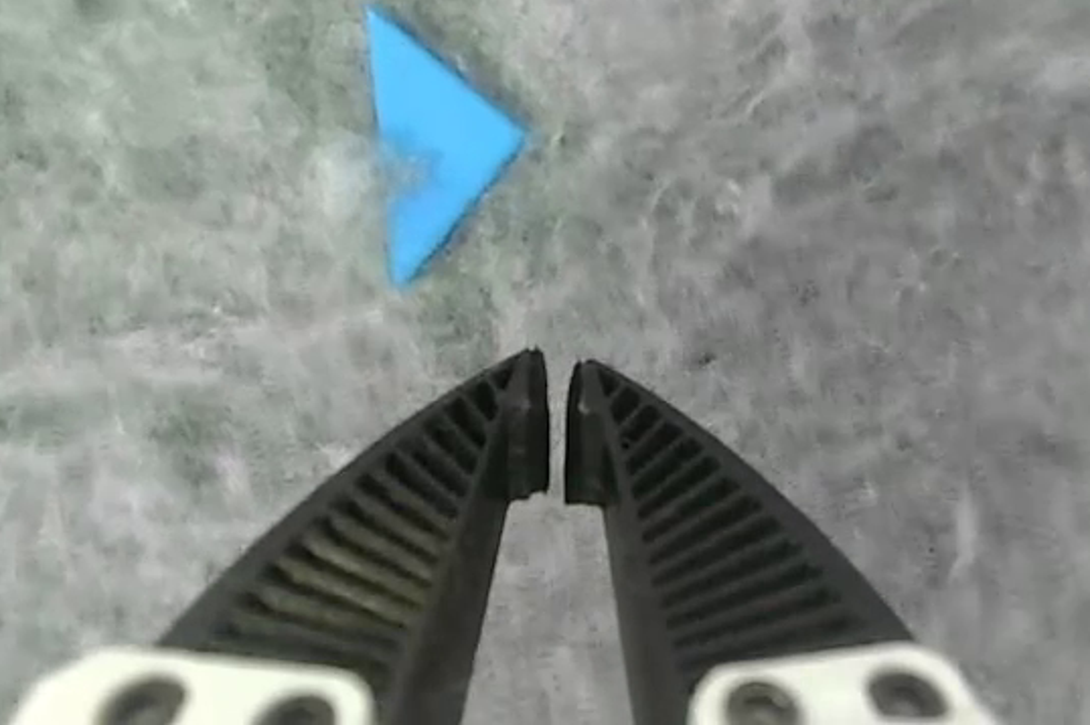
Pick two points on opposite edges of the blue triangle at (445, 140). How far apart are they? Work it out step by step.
True size ≈ 2.4 cm
Edges: (382, 147), (526, 133)
Size in pixels = sqrt((526 - 382)^2 + (147 - 133)^2) = 145 px
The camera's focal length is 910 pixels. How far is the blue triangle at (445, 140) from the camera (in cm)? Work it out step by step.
Depth = focal length * true size / size in pixels = 910 * 2.4 / 145 = 15.1 cm
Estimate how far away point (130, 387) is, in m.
0.161
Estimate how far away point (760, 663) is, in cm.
7.7
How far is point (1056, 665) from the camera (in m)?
0.166
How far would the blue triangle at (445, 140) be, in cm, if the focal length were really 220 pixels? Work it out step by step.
Depth = focal length * true size / size in pixels = 220 * 2.4 / 145 = 3.6 cm
